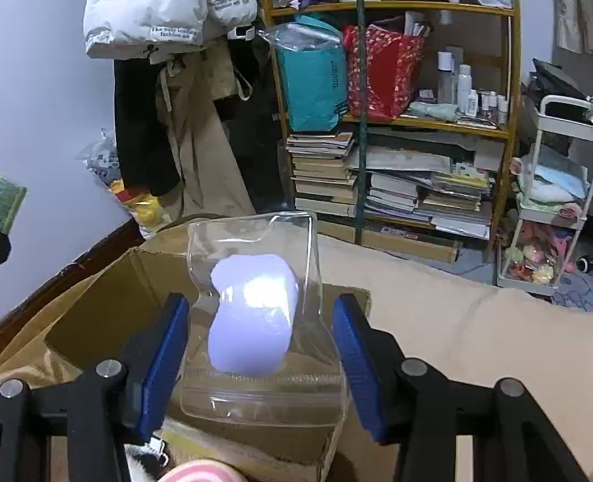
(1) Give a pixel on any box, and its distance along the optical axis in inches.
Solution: column 94, row 306, 11 inches
